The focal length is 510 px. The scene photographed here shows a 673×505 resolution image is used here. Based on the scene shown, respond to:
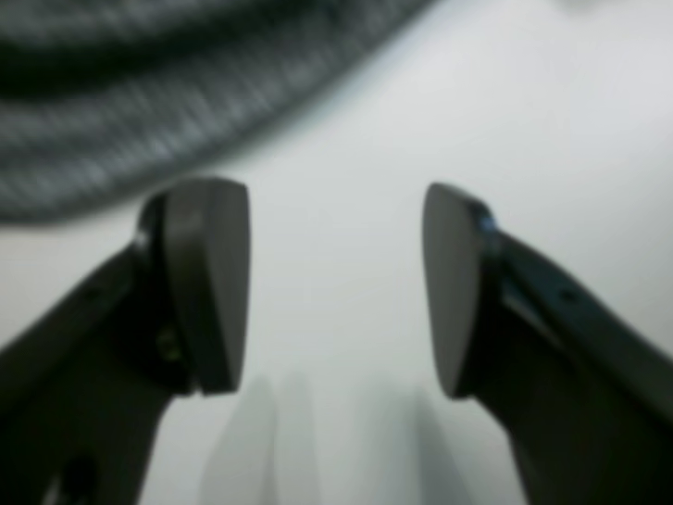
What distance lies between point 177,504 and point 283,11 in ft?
0.584

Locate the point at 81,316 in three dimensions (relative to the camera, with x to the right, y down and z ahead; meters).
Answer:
(-0.037, 0.009, 0.073)

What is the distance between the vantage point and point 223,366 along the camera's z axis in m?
0.089

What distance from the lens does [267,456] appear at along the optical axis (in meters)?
0.176

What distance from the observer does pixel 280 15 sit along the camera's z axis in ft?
0.619

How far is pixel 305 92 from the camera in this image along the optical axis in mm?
189

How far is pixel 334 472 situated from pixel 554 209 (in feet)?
0.437

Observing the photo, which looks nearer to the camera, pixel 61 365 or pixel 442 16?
pixel 61 365

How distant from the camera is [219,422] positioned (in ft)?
0.569

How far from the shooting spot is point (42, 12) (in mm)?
170

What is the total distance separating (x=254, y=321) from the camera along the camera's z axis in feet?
0.585

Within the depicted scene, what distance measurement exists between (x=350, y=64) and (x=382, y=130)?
0.091 ft

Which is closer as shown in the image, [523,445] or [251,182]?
[523,445]

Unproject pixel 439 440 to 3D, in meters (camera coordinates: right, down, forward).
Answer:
(0.038, 0.070, 0.189)

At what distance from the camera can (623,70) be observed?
0.218 metres

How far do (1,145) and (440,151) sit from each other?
6.07 inches

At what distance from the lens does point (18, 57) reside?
16.7 cm

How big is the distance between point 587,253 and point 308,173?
118 mm

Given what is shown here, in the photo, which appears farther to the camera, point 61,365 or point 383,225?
point 383,225

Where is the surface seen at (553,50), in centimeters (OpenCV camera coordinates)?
(9.0, -8.4, 21.2)
